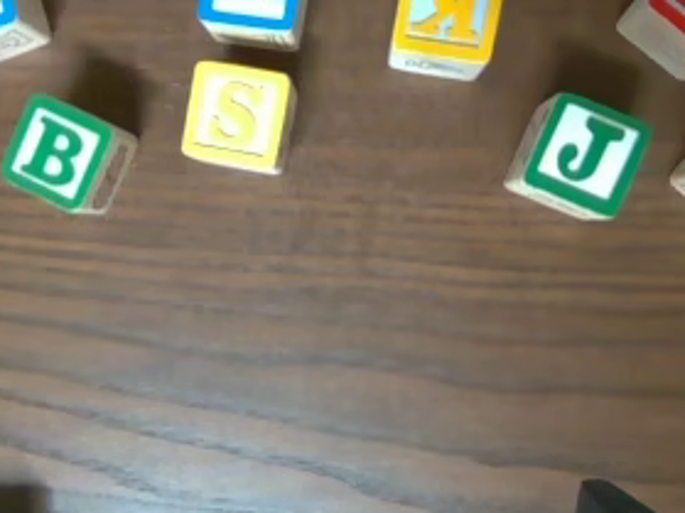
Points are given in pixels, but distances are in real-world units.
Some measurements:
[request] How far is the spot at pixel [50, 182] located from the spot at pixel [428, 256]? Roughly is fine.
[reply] 0.13 m.
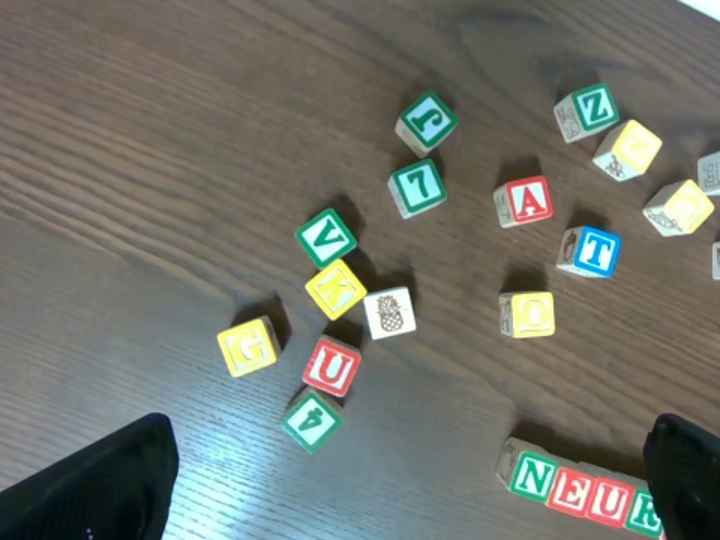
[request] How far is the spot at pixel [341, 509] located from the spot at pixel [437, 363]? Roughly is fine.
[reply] 0.12 m.
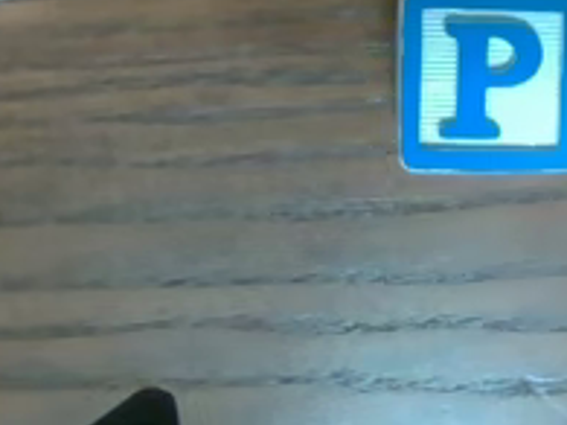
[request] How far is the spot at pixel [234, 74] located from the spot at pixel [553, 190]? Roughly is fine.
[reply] 0.07 m.
